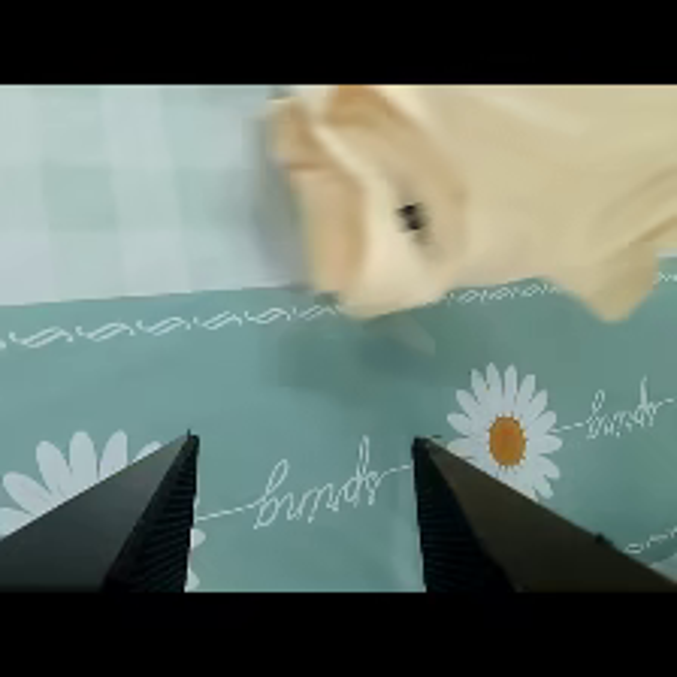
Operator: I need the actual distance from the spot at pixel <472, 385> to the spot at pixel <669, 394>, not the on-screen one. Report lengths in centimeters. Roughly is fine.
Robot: 24cm
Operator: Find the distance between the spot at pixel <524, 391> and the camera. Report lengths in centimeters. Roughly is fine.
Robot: 57cm
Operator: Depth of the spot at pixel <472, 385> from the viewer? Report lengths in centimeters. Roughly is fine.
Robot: 54cm
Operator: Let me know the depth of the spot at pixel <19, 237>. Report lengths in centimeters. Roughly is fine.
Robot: 39cm
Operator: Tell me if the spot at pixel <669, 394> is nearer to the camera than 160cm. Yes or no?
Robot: yes
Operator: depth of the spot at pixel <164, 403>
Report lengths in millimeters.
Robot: 417mm
